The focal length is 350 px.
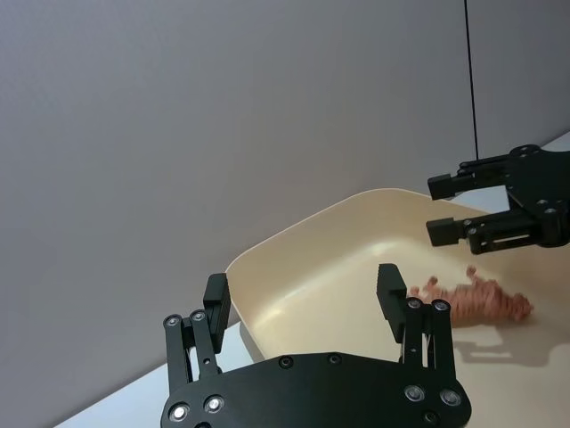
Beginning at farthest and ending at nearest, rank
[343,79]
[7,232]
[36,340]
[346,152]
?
[346,152] → [343,79] → [36,340] → [7,232]

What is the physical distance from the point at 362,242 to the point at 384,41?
0.820ft

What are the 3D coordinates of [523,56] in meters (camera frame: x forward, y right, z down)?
(0.534, 0.363, -0.234)

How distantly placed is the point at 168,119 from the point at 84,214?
0.386 feet

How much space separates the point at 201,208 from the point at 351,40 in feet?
0.833

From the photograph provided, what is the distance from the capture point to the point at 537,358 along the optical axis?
274 millimetres

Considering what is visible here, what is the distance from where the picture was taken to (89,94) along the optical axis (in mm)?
300

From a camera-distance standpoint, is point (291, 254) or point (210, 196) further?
point (291, 254)

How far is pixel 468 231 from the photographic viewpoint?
8.43 inches

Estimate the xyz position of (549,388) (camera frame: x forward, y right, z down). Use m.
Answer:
(0.252, 0.190, 0.130)

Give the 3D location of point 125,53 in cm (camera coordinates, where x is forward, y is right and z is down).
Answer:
(30.4, -14.1, -13.6)

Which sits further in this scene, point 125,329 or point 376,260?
point 376,260

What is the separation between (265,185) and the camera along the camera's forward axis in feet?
1.303

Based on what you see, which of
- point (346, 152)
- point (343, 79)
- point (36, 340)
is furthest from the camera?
point (346, 152)

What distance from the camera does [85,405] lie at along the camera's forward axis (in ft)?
1.189

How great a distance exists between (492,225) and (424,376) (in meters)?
0.131

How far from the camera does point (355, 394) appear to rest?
0.110m

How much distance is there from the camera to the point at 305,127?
401 mm

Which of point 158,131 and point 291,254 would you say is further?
point 291,254

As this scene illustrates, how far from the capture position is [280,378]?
0.117 meters

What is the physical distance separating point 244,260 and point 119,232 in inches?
5.20

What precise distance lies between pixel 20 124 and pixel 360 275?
37.2cm

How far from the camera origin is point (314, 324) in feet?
1.230
